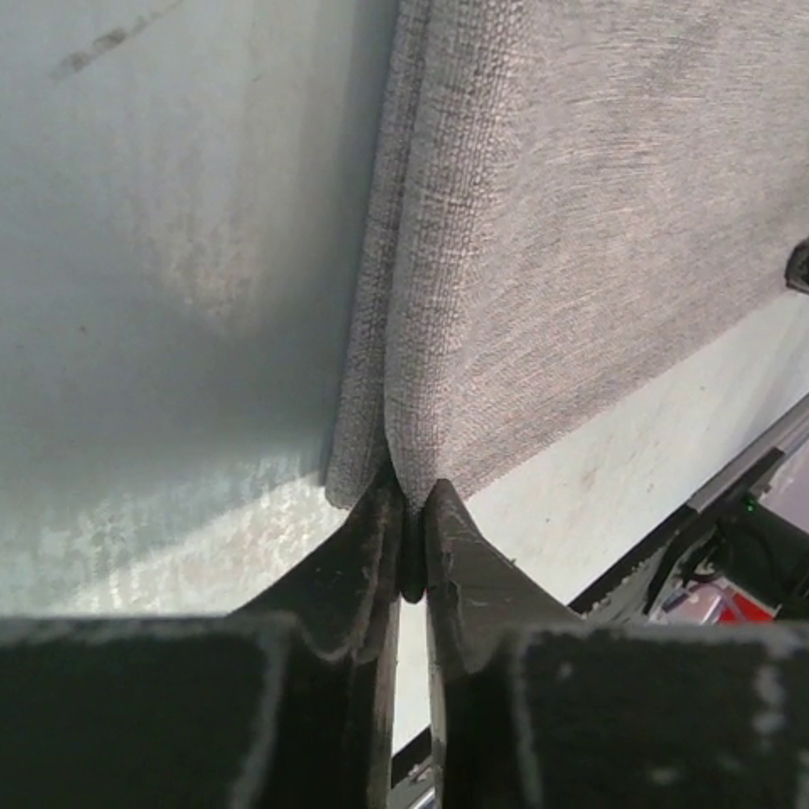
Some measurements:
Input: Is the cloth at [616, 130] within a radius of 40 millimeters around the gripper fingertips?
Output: no
